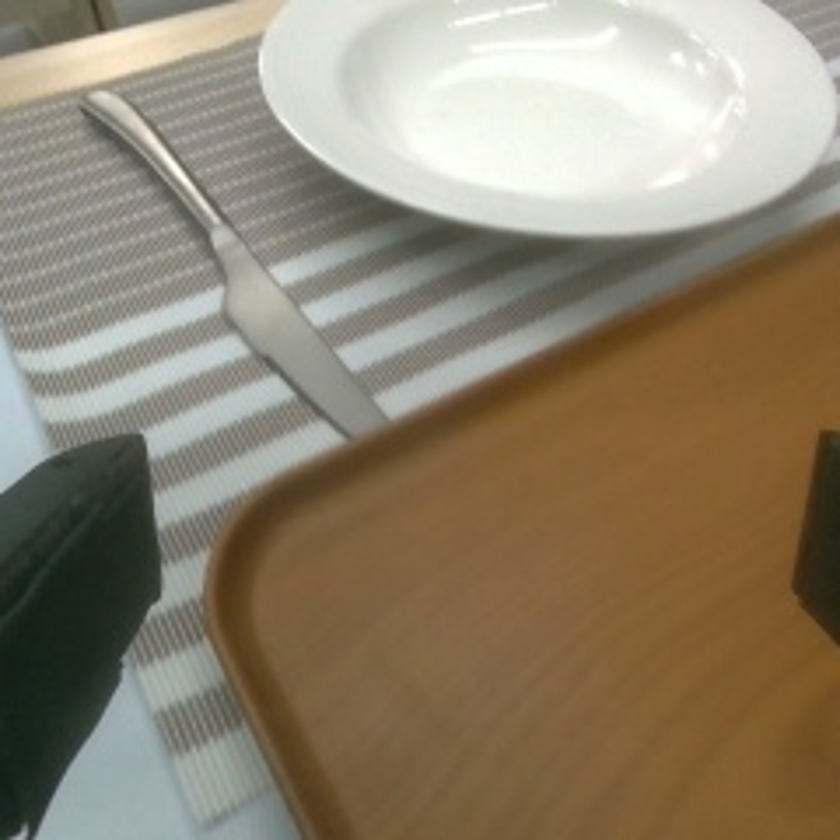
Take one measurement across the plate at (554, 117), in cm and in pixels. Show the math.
Physical size ≈ 19.0 cm
Edges: (281, 119), (834, 119)
Apparent size = 834 - 281 = 553 px
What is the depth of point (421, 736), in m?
0.165
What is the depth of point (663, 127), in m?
0.297
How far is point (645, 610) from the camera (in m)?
0.183
